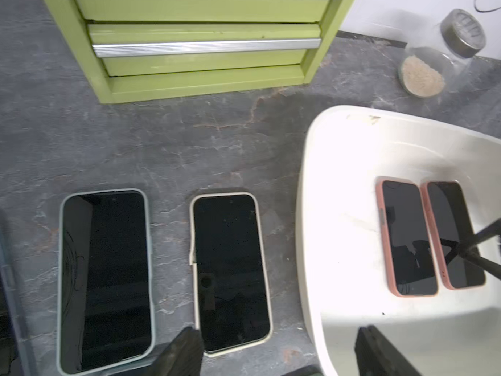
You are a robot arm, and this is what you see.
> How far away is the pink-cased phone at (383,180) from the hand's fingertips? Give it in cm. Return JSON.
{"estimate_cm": 30.9}
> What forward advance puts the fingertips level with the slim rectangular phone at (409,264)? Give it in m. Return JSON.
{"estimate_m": 0.187}
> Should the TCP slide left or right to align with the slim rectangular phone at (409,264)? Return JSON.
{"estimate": "right"}
